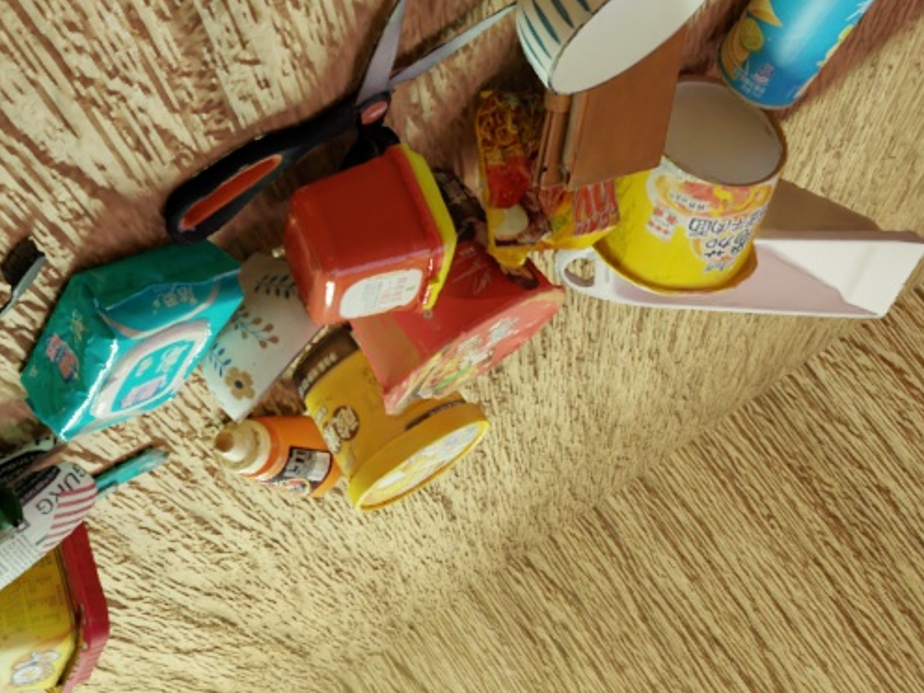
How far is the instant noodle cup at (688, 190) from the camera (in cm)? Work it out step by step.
Edges: (726, 84), (659, 288)
Physical span ≈ 15.5 cm
Span in the image = √((726 - 659)² + (288 - 84)²) = 215 px
Focal length ≈ 1710 px
Depth = focal length · physical span / span in the image = 1710 · 15.5 / 215 = 123.3 cm
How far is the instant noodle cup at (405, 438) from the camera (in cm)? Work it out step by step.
Edges: (331, 330), (432, 481)
Physical span ≈ 13.5 cm
Span in the image = √((432 - 331)² + (481 - 330)²) = 182 px
Depth = focal length · physical span / span in the image = 1710 · 13.5 / 182 = 126.8 cm
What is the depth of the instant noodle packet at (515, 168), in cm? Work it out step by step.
Edges: (513, 91), (514, 269)
Physical span ≈ 11.1 cm
Span in the image = √((514 - 513)² + (269 - 91)²) = 178 px
Depth = focal length · physical span / span in the image = 1710 · 11.1 / 178 = 106.6 cm
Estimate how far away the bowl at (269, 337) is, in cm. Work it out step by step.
Edges: (294, 282), (206, 386)
Physical span ≈ 8.1 cm
Span in the image = √((294 - 206)² + (386 - 282)²) = 136 px
Depth = focal length · physical span / span in the image = 1710 · 8.1 / 136 = 101.8 cm
